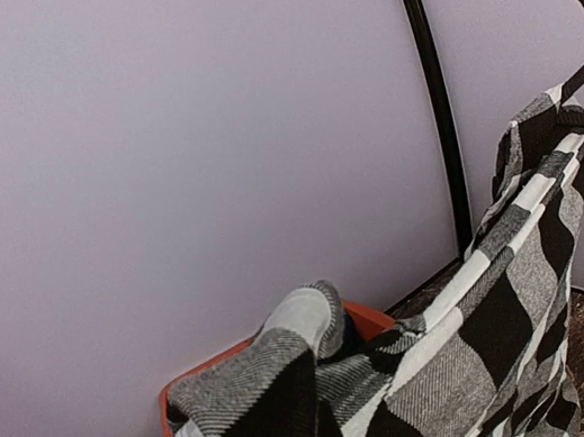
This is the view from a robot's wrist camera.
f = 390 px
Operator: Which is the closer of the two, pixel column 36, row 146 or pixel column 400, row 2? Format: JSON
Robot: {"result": "pixel column 36, row 146"}
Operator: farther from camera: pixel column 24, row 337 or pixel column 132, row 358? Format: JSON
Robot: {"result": "pixel column 132, row 358"}
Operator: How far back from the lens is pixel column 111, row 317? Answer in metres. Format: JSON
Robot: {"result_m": 0.55}
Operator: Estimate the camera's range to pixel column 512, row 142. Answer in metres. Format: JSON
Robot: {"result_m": 0.24}
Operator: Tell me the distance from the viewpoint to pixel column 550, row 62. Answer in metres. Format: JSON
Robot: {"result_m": 0.55}
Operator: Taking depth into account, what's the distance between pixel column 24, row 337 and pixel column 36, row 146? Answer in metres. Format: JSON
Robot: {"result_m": 0.29}
